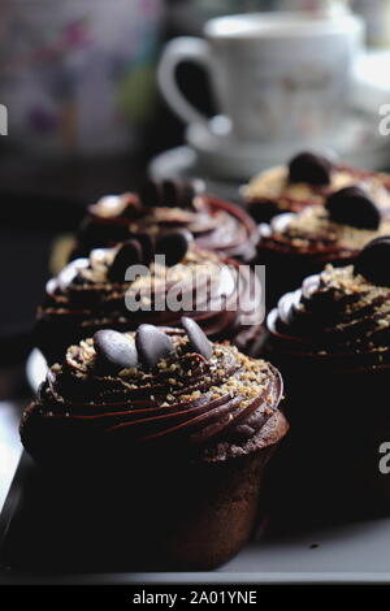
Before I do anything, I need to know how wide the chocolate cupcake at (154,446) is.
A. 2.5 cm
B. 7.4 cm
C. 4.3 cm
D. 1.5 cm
B. 7.4 cm
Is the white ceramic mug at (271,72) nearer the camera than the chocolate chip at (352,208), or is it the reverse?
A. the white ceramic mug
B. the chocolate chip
B. the chocolate chip
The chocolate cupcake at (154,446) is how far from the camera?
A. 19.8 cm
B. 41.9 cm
B. 41.9 cm
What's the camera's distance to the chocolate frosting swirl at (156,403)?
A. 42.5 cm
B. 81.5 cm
A. 42.5 cm
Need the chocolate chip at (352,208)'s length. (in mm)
20 mm
